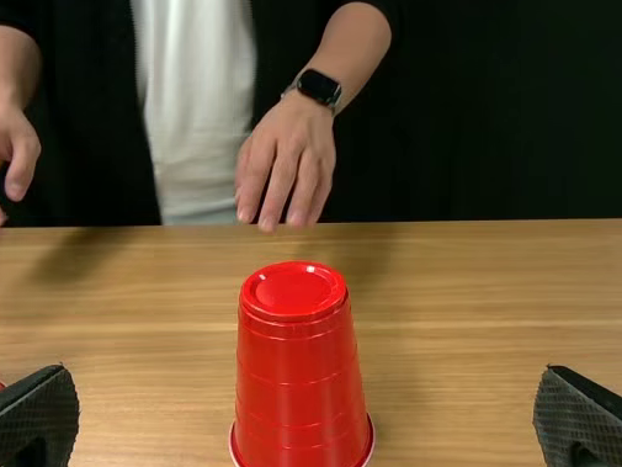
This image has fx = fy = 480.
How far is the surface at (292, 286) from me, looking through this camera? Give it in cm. Roughly 27.7 cm
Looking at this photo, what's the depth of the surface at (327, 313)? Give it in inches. Roughly 10.6 in
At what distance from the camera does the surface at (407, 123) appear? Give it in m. Roughly 0.725 m
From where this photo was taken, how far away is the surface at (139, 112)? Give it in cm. Roughly 64.4 cm
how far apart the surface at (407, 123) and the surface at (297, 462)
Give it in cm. Roughly 55.6 cm
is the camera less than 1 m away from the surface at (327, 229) Yep
